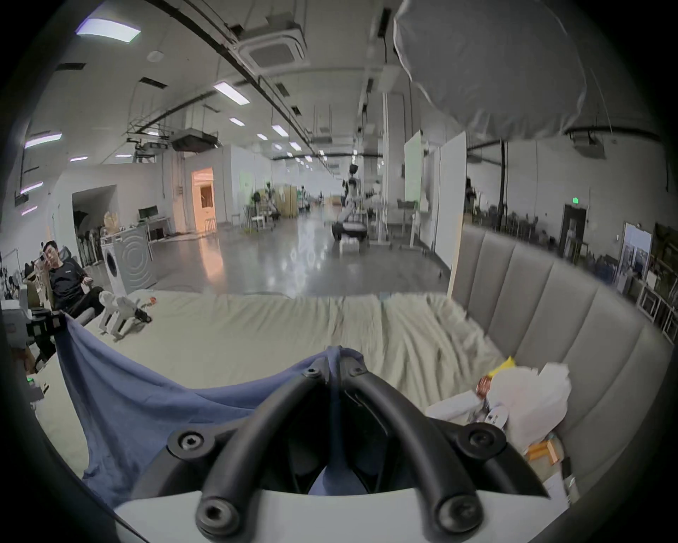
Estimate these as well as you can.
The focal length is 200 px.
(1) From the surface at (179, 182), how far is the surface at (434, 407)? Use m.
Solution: 8.51 metres.
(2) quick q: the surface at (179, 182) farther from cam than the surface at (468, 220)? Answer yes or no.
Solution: Yes.
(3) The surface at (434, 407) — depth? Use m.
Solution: 0.36 metres.
